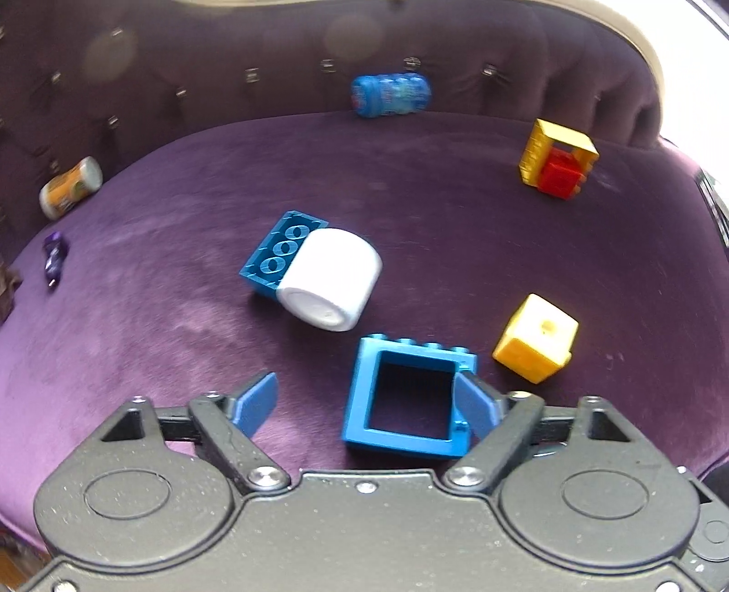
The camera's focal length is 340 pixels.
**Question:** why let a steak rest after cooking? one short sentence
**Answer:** Resting helps the meat hold on to its juices when you cut it.

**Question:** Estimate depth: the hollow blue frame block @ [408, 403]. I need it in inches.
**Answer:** 7.7 inches.

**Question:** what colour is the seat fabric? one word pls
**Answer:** Purple

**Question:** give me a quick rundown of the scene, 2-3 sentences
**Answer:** A gripper is reaching over a cushioned seat with a tufted backrest. Several toy building blocks and a smooth rounded cylinder are scattered on it. A couple of small containers lie on their sides near the backrest.

